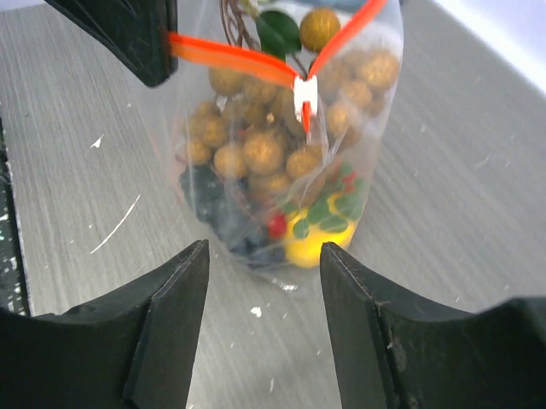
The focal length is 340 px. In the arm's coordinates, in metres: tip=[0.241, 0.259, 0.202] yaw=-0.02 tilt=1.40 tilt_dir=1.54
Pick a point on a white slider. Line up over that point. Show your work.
White slider: pixel (305, 89)
Going straight down, the gripper lands at: (254, 329)
Error right in the picture ≈ 0.016 m
Error up in the picture ≈ 0.053 m
Picture right, in the arm's axes = (cos(yaw), sin(yaw)) = (cos(-0.02), sin(-0.02)) = (1.000, -0.020)
Picture up, in the arm's axes = (-sin(yaw), cos(yaw)) = (0.020, 1.000)
Move = error right · picture right + error up · picture up = 0.016 · (1.000, -0.020) + 0.053 · (0.020, 1.000) = (0.017, 0.053) m
New position = tip + move = (0.241, 0.259) + (0.017, 0.053) = (0.258, 0.312) m
Distance to move = √(0.017² + 0.053²) = 0.056 m
Lined up before moving (within 0.02 m)? 0.056 ≥ 0.02, so no
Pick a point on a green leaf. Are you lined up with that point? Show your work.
Green leaf: pixel (277, 29)
Going straight down, the gripper lands at: (254, 329)
Error right in the picture ≈ 0.009 m
Error up in the picture ≈ 0.158 m
Picture right, in the arm's axes = (cos(yaw), sin(yaw)) = (cos(-0.02), sin(-0.02)) = (1.000, -0.020)
Picture up, in the arm's axes = (-sin(yaw), cos(yaw)) = (0.020, 1.000)
Move = error right · picture right + error up · picture up = 0.009 · (1.000, -0.020) + 0.158 · (0.020, 1.000) = (0.012, 0.158) m
New position = tip + move = (0.241, 0.259) + (0.012, 0.158) = (0.253, 0.417) m
Distance to move = √(0.012² + 0.158²) = 0.158 m
Lined up (within 0.02 m)? 0.158 ≥ 0.02, so no
